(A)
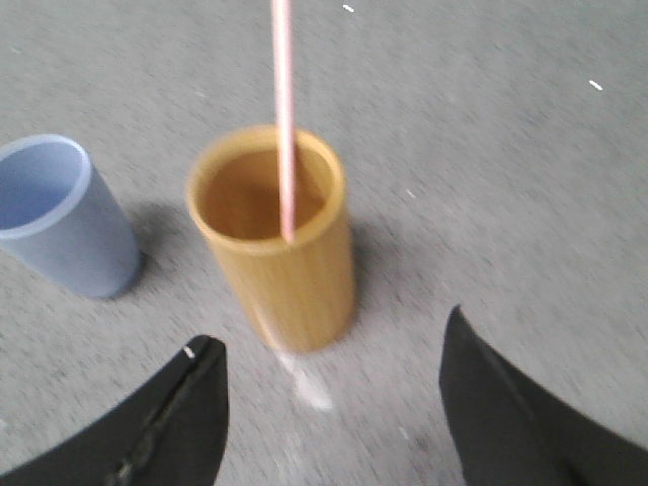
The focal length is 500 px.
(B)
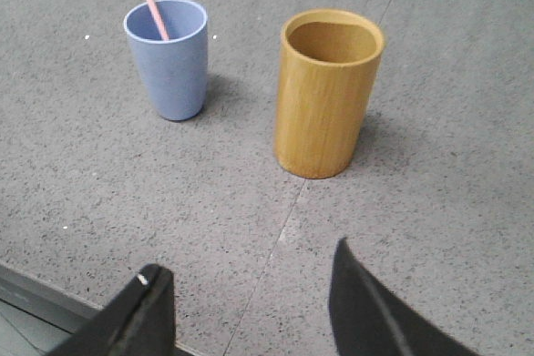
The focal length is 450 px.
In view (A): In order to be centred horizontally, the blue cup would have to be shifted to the right.
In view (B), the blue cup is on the left.
